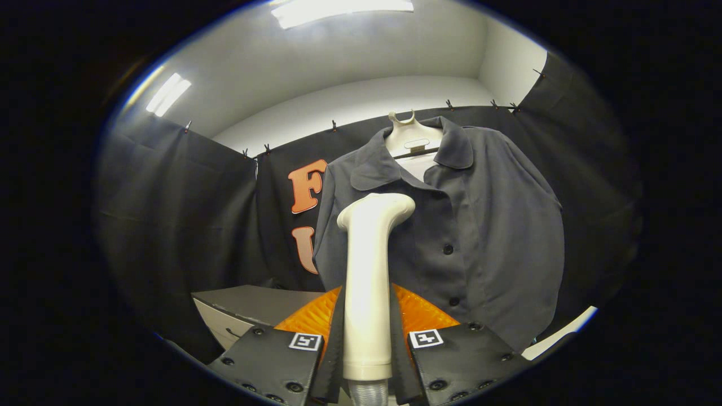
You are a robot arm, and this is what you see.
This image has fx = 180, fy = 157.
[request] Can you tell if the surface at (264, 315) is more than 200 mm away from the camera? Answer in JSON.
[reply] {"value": true}
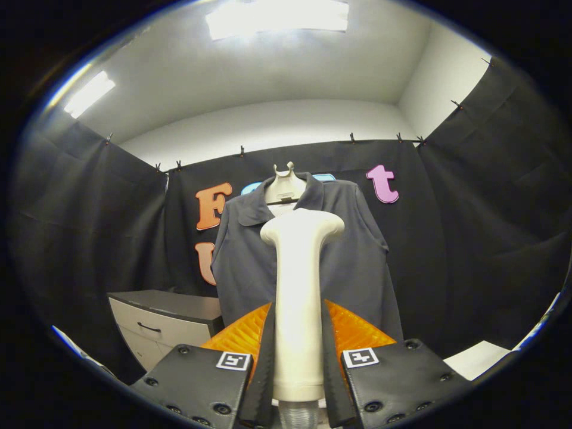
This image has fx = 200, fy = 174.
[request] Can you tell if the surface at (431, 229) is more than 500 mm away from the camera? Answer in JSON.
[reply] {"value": true}
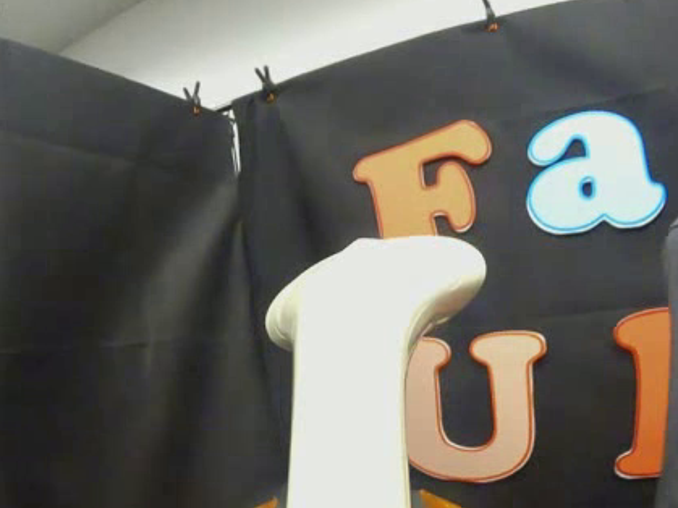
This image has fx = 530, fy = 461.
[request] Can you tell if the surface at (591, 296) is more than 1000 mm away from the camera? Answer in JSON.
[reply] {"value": false}
